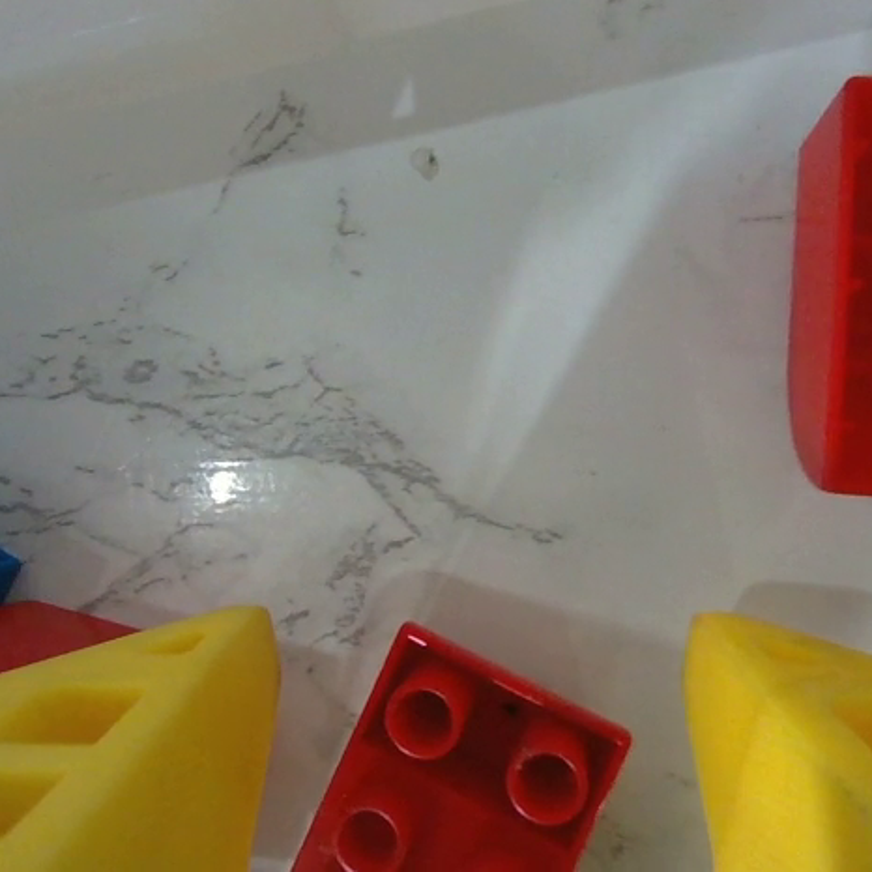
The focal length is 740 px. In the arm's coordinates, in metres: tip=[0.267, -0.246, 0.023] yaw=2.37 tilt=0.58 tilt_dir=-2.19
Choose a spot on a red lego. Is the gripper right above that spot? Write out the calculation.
Red lego: at (472, 770)
Where the gripper would land: (481, 646)
Offset right in the image: about -0.001 m
Offset up in the image: about -0.015 m
Image right, in the arm's axes = (cos(yaw), sin(yaw)) = (cos(2.37), sin(2.37)) = (-0.717, 0.697)
Image up, in the arm's axes = (-sin(yaw), cos(yaw)) = (-0.697, -0.717)
Move = offset right * image right + offset up * image up = -0.001 * (-0.717, 0.697) + (-0.015) * (-0.697, -0.717) = (0.011, 0.010) m
Goal = tip + move = (0.267, -0.246) + (0.011, 0.010) = (0.278, -0.236) m
Distance to move = sqrt(0.011^2 + 0.010^2) = 0.015 m
Lined up (within 0.02 m)? 0.015 < 0.02, so yes
